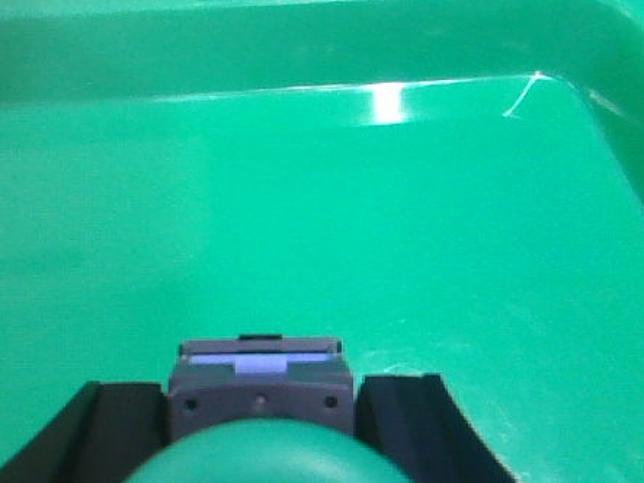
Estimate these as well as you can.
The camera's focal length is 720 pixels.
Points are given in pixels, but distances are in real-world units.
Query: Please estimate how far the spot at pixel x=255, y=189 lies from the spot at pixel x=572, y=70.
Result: Roughly 0.120 meters.
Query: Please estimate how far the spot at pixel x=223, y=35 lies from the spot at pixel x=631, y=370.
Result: Roughly 0.156 meters.
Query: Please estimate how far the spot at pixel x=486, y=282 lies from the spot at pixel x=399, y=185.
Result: Roughly 0.042 meters.
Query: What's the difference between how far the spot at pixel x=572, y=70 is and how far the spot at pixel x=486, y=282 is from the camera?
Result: Estimated 0.046 meters.
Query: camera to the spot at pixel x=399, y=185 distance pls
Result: Its depth is about 0.231 meters.
